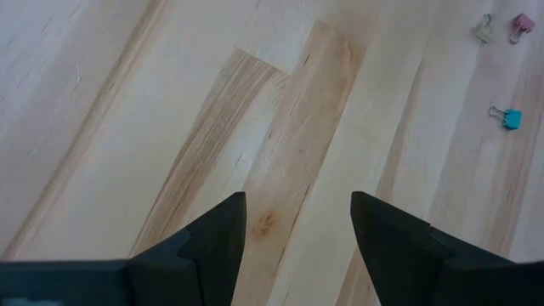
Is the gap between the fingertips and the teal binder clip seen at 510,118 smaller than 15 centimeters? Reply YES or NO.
NO
